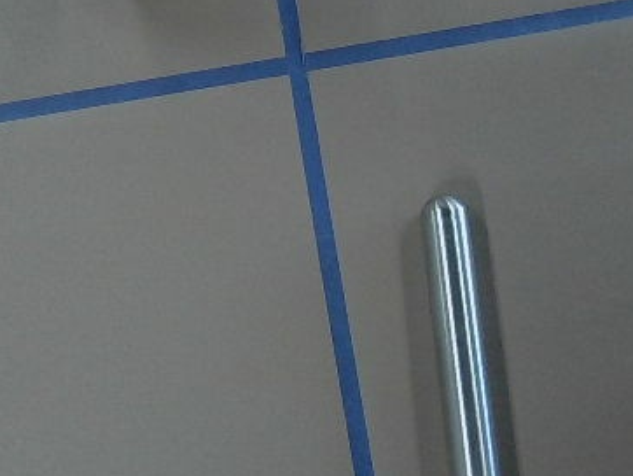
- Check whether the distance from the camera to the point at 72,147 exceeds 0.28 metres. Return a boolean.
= true
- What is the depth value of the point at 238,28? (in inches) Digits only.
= 17
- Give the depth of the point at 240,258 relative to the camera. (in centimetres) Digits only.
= 42
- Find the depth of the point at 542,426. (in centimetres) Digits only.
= 42
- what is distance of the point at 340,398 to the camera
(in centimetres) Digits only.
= 42
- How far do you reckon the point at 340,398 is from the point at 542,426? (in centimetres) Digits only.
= 10
